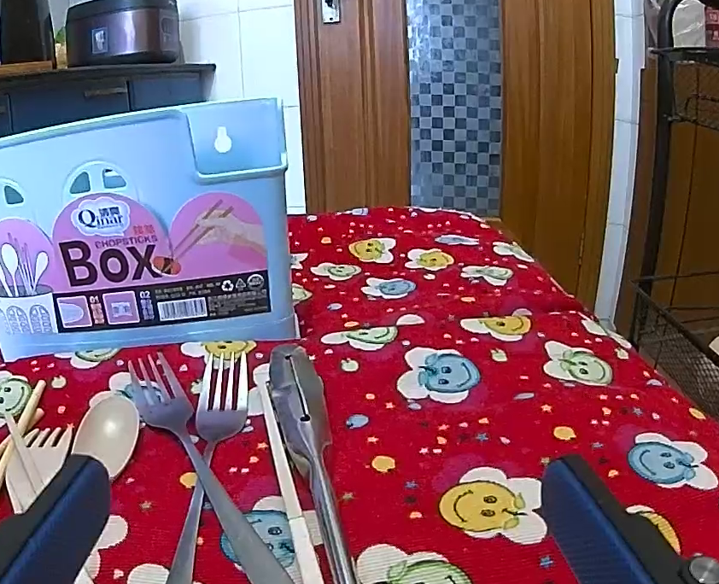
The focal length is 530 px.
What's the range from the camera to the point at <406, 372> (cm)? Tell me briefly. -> Looking through the camera, the point at <406, 372> is about 24.8 cm away.
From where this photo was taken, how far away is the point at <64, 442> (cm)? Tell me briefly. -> The point at <64, 442> sits 19.2 cm from the camera.
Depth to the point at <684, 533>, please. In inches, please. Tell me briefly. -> The estimated depth of the point at <684, 533> from the camera is 5.4 in.
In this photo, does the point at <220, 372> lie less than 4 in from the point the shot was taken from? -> No
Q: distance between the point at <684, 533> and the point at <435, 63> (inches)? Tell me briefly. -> Taking depth into account, the point at <684, 533> and the point at <435, 63> are 53.4 in apart.
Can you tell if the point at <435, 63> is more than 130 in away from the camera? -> No
